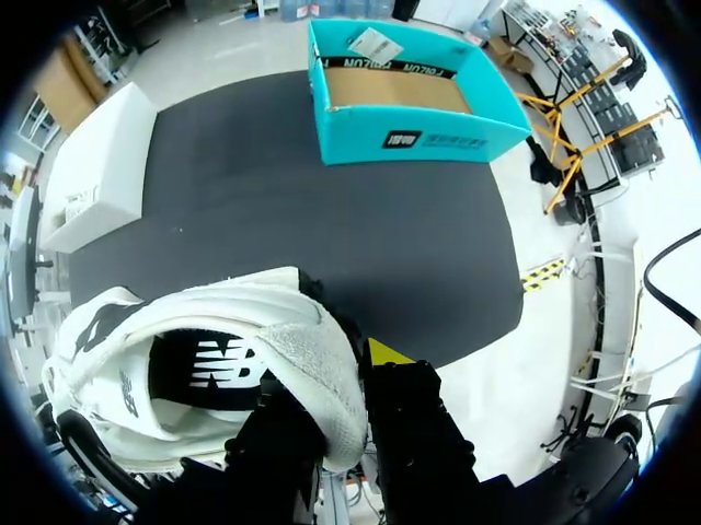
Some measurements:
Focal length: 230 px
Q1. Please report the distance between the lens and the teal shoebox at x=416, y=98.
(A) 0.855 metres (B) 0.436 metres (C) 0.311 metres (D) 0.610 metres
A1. B

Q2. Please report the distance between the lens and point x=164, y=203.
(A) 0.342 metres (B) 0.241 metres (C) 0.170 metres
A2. A

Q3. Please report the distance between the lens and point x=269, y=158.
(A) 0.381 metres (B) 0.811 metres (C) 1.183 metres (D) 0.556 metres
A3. A

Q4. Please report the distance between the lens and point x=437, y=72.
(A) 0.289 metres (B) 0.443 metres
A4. B

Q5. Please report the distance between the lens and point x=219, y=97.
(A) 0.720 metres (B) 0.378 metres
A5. B

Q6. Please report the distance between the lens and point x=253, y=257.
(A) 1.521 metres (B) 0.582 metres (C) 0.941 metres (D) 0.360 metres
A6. D

